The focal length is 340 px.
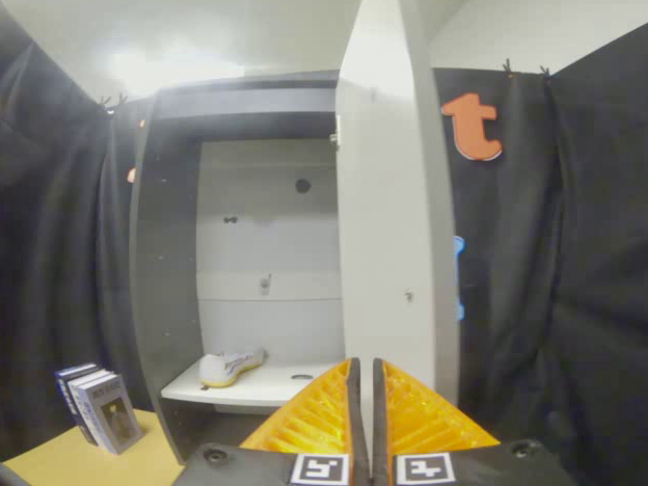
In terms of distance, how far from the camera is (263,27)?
1.779 meters

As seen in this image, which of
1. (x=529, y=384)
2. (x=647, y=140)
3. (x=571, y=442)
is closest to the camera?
(x=647, y=140)

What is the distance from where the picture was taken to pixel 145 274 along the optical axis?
0.509 metres

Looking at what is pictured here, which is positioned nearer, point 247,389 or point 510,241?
point 247,389

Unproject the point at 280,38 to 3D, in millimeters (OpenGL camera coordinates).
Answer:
(-353, 1597, -1943)

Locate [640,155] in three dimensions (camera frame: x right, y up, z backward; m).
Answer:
(0.782, 0.244, -0.546)

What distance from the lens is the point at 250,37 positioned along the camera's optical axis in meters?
1.895

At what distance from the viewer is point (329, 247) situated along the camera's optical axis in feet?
2.645

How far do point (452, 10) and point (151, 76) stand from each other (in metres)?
2.125

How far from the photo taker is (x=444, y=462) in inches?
2.42

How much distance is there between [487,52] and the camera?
125.8 cm

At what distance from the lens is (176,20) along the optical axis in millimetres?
1531

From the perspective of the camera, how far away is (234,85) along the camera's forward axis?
20.95 inches

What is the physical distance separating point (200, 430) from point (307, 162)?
77.3 cm

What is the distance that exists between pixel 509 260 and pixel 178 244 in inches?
35.71

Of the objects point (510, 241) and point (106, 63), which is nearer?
point (510, 241)

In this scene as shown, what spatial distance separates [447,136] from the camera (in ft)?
3.173

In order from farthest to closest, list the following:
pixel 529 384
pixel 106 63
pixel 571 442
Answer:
pixel 106 63
pixel 529 384
pixel 571 442

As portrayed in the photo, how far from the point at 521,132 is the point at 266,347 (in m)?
1.045

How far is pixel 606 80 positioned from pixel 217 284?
4.040ft

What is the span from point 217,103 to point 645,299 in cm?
107.5

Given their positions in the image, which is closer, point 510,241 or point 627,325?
point 627,325

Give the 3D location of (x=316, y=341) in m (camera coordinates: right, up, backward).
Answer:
(-0.024, -0.270, -0.787)
